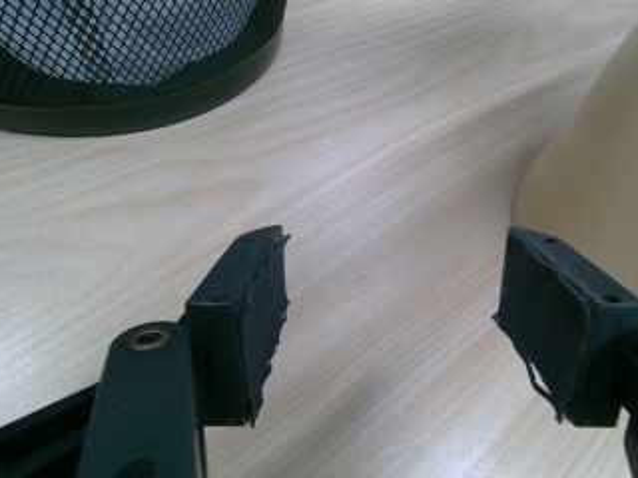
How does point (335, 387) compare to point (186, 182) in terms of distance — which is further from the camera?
point (186, 182)

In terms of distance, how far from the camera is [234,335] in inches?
2.84

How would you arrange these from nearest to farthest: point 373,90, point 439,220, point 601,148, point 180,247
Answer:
point 601,148
point 180,247
point 439,220
point 373,90

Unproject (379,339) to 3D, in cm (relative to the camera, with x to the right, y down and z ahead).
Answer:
(2.2, 3.7, 15.6)

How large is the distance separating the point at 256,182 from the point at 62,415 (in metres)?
0.132

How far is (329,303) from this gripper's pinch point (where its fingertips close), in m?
0.054

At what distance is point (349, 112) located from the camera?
0.219m

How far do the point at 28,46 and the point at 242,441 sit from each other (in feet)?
0.502

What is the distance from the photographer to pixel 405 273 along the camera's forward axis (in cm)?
17.3

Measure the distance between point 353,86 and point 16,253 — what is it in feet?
0.546

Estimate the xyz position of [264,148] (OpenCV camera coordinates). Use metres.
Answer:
(-0.024, -0.041, 0.198)

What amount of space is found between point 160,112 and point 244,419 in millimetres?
152

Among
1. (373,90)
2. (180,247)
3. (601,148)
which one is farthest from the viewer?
(373,90)

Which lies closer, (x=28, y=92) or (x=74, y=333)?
(x=74, y=333)

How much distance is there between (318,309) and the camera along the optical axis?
0.159 metres

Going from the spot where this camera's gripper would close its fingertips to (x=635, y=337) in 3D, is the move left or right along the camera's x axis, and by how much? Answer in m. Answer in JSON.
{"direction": "right", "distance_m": 0.032}

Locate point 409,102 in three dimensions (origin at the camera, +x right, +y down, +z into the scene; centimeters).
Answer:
(5.0, -7.4, 23.1)

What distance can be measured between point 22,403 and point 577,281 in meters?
0.148

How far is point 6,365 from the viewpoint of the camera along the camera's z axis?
137 mm

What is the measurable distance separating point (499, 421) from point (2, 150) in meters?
0.211

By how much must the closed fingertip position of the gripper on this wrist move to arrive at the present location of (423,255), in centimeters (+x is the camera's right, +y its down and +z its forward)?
(2.4, 0.0, 6.7)

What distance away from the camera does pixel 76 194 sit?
0.171 m

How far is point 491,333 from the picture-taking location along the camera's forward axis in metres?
0.163

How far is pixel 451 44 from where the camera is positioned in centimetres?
26.9

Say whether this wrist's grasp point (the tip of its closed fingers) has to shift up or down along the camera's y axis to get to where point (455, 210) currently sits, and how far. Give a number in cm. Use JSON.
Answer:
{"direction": "up", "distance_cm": 2.1}

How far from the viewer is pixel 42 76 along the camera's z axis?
0.169 metres
